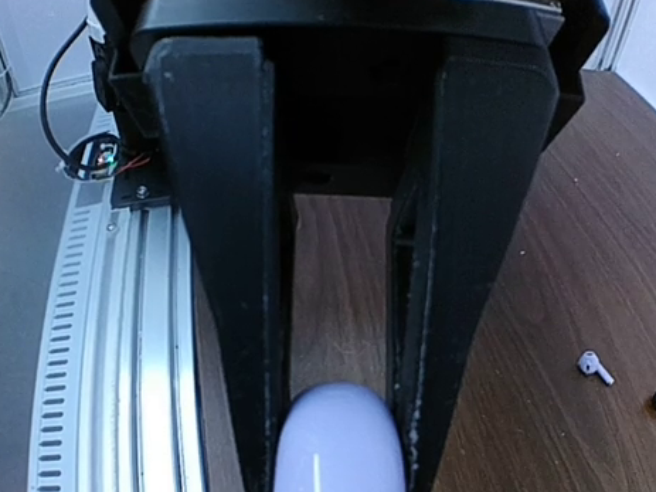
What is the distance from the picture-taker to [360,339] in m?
0.348

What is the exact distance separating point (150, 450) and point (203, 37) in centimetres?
28.8

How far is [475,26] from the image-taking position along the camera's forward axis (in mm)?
68

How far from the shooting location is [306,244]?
410 millimetres

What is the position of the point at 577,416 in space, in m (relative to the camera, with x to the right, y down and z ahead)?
(0.185, 0.123, 0.306)

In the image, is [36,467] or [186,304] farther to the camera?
[186,304]

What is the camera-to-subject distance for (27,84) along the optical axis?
590 millimetres

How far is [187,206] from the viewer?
69 millimetres

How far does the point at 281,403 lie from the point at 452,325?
30 millimetres

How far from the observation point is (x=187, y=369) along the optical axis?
0.325 m

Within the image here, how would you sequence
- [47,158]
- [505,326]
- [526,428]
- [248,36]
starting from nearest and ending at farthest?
1. [248,36]
2. [526,428]
3. [505,326]
4. [47,158]

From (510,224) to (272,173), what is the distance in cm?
3.6

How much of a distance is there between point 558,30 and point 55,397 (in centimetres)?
36.3

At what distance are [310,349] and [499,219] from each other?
288 mm

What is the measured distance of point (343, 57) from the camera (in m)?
0.076

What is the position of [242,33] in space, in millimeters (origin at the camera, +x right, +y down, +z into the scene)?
(-13, -33, 69)

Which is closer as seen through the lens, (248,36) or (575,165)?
(248,36)

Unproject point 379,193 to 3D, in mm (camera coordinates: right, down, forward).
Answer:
(14, -14, 130)

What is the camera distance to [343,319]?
360mm

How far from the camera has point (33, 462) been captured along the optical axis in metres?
0.266

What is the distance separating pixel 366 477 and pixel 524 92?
6.1 centimetres

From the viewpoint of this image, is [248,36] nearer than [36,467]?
Yes

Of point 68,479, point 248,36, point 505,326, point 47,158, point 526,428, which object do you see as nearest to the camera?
point 248,36
